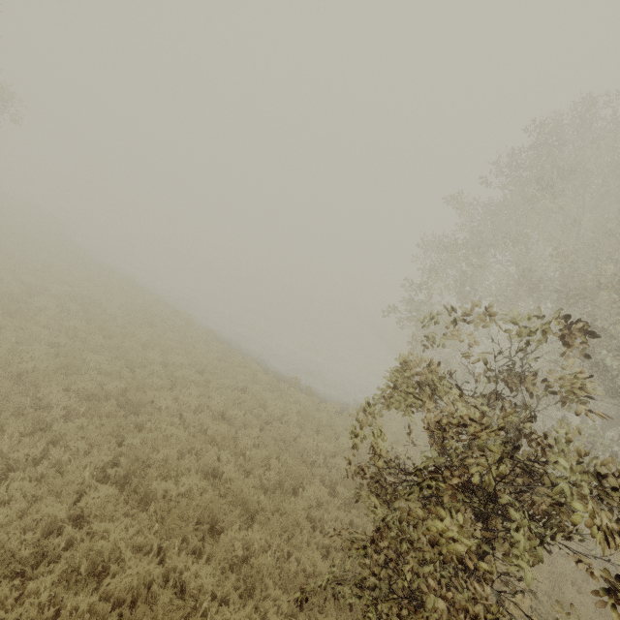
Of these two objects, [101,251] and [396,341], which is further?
[396,341]

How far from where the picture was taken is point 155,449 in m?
7.32

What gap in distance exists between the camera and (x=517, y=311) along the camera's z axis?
313cm

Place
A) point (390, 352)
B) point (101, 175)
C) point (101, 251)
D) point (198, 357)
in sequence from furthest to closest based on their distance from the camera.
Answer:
point (101, 175), point (390, 352), point (101, 251), point (198, 357)

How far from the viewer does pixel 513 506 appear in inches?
125

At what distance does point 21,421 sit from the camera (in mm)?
6324

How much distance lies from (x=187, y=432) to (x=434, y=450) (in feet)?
20.5

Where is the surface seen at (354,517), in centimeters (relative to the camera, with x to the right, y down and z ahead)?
(111, 522, 779)

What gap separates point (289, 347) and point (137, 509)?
15768mm

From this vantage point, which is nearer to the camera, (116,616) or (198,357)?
(116,616)

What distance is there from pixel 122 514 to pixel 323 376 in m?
13.2

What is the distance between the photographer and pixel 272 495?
7289 mm

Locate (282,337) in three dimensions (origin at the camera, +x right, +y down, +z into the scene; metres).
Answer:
(-2.11, 2.11, 23.67)

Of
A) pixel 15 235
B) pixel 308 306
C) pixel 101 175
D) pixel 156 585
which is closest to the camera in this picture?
pixel 156 585

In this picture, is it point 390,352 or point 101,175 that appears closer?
point 390,352

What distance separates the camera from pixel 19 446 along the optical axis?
6105mm

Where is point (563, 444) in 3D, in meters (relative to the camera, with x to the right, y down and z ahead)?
(2.31, 1.23, 2.83)

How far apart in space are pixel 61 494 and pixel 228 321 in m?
16.5

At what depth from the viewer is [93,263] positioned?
20.7 metres
